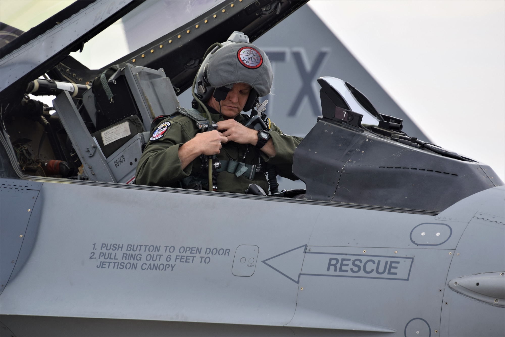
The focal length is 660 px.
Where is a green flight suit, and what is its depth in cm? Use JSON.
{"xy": [185, 130], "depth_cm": 235.2}
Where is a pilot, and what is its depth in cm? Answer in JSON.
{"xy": [229, 133], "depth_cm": 227.6}
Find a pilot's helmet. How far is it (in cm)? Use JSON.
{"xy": [234, 70], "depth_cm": 233.9}
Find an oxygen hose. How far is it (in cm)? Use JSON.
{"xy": [208, 115], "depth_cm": 232.4}
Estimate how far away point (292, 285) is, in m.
1.83
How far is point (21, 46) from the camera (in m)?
2.25
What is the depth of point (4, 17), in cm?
243.5
